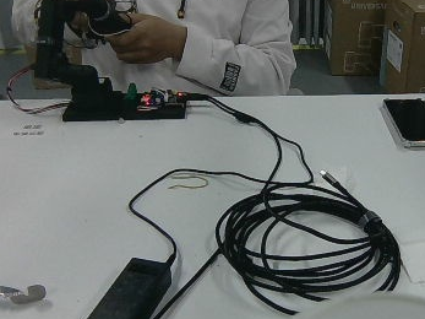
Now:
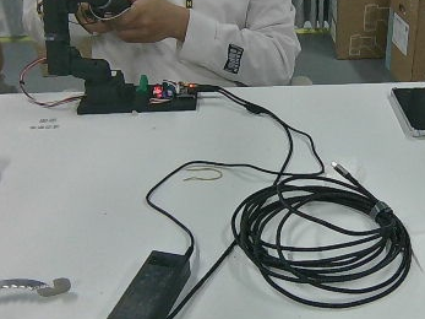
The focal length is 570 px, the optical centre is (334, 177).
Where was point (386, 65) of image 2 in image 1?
[380, 82]
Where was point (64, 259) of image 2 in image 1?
[40, 266]
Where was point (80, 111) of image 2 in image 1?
[65, 117]
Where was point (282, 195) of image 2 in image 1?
[268, 204]
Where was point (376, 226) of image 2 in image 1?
[365, 235]
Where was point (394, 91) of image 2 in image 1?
[386, 102]
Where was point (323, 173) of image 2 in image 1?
[312, 182]
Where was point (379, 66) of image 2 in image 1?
[373, 83]
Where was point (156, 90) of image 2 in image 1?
[144, 98]
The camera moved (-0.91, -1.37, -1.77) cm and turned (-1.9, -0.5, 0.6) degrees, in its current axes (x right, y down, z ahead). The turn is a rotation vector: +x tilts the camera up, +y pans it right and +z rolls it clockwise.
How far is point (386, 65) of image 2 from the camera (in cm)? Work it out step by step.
Same point in image 1: (380, 82)
Lens distortion: small
Without the rotation = (380, 82) rotated by (1.9, 0.5, -0.6) degrees = (384, 62)
Parallax in y = 62 − 65 = -3 px, too small to triangulate
Depth by eye ≈ 301.0 cm
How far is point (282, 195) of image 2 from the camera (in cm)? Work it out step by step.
Same point in image 1: (268, 204)
Lens distortion: small
Without the rotation = (268, 204) rotated by (1.9, 0.5, -0.6) degrees = (273, 186)
Parallax in x = 273 − 282 = -9 px, too small to triangulate
Depth by eye ≈ 78.8 cm
